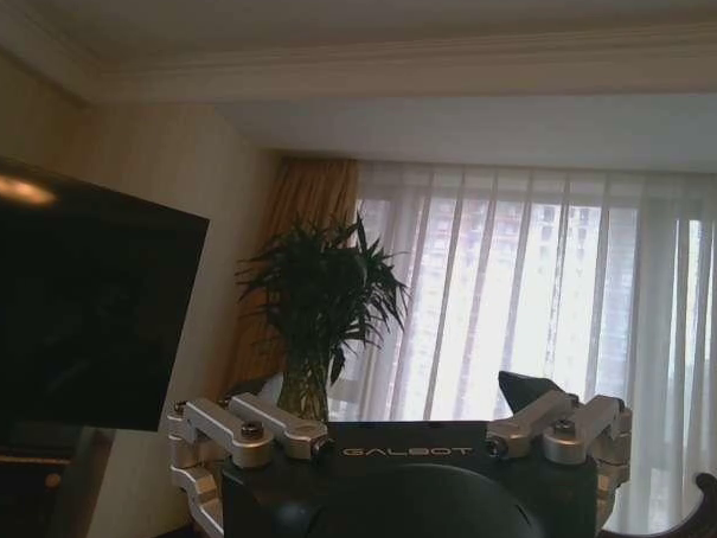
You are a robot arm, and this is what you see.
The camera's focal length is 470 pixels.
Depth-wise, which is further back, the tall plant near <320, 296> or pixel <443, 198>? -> Pixel <443, 198>.
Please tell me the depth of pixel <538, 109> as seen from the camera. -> 1.84m.
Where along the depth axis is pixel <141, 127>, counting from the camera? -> 2.37m.
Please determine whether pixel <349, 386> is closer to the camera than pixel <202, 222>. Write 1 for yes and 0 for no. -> 0
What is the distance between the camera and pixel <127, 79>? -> 2.43m.
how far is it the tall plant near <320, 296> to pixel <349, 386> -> 0.94m.
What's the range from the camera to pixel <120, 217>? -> 1.91m.
